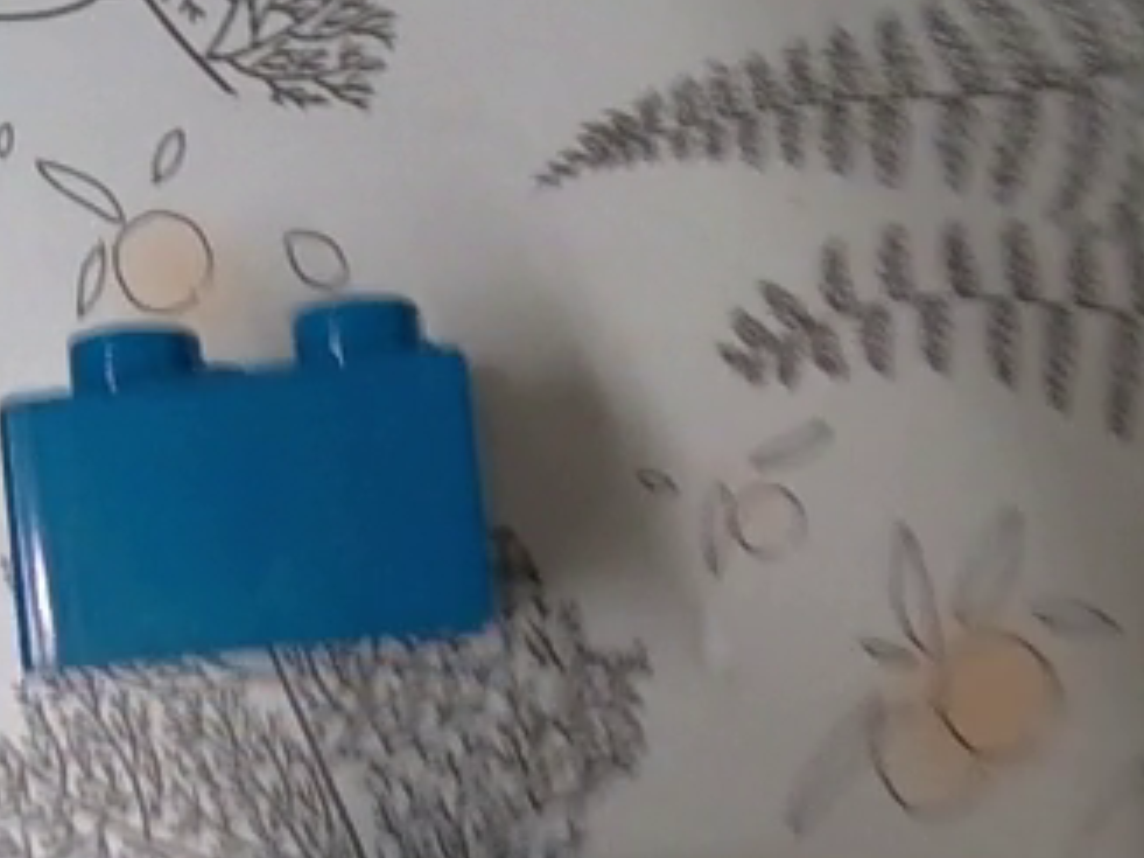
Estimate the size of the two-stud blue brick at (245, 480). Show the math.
Physical span: about 3.1 cm
Opposite edges: (8, 502), (478, 460)
Apparent span = sqrt((478 - 8)^2 + (502 - 460)^2) = 472 px
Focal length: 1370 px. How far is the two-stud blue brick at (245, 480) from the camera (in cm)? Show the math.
Depth = focal length * physical span / apparent span = 1370 * 3.1 / 472 = 9.0 cm
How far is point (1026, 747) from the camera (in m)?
0.116
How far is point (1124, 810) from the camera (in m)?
0.116
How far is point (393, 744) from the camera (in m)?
0.120
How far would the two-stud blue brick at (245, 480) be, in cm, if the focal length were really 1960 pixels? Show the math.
Depth = focal length * physical span / apparent span = 1960 * 3.1 / 472 = 12.9 cm
